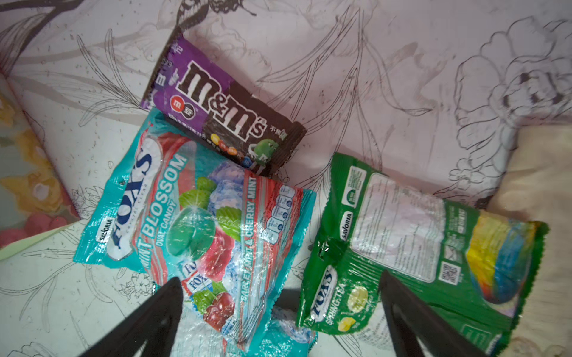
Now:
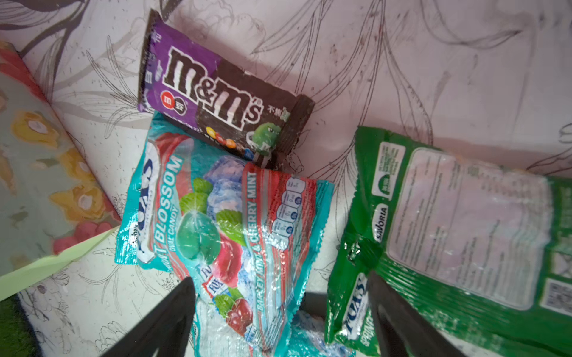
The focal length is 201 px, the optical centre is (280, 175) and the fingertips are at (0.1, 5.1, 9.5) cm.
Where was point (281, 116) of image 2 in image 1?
[280, 136]
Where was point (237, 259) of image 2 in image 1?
[227, 254]
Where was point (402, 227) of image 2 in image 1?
[362, 227]
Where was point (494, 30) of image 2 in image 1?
[418, 106]
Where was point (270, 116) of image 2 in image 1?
[272, 134]
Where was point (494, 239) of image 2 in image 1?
[416, 236]
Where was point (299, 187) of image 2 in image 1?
[290, 193]
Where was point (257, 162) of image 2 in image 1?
[253, 170]
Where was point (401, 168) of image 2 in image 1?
[363, 185]
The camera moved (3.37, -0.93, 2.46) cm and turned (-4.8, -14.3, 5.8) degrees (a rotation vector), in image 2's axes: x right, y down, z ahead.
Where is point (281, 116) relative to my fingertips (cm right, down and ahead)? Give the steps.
In image 1: (280, 136)
Lens distortion: small
With the camera's turn undone = (280, 136) rotated by (4.8, 14.3, -5.8) degrees = (327, 114)
Disparity in x = 327 − 281 = 46 px
Pixels from centre = 327 − 280 = 47 px
Depth = (focal length × move right − pixels from centre × move ahead) / disparity = (201 × 3.37 − 47 × 2.46) / 46 = (677.37 − 115.62) / 46 = 561.75 / 46 = 12.2 cm
Right of the camera ≈ 0.0 cm
Down from the camera ≈ -3.3 cm
Offset = (right, down, depth) − fingertips = (0.0, -3.3, 12.2) − (0.1, 5.1, 9.5) = (-0.1, -8.4, 2.7) cm
Between the fingers? no
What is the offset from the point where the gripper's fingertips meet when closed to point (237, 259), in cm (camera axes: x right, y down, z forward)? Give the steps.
In image 1: (227, 254)
Lens distortion: small
With the camera's turn undone = (227, 254) rotated by (4.8, 14.3, -5.8) degrees = (286, 235)
Disparity in x = 286 − 237 = 49 px
Pixels from centre = 286 − 280 = 6 px
Depth = (focal length × move right − pixels from centre × move ahead) / disparity = (201 × 3.37 − 6 × 2.46) / 49 = (677.37 − 14.76) / 49 = 662.61 / 49 = 13.5 cm
Right of the camera ≈ -2.9 cm
Down from the camera ≈ 5.3 cm
Offset = (right, down, depth) − fingertips = (-2.9, 5.3, 13.5) − (0.1, 5.1, 9.5) = (-3.0, 0.2, 4.0) cm
Between the fingers? no
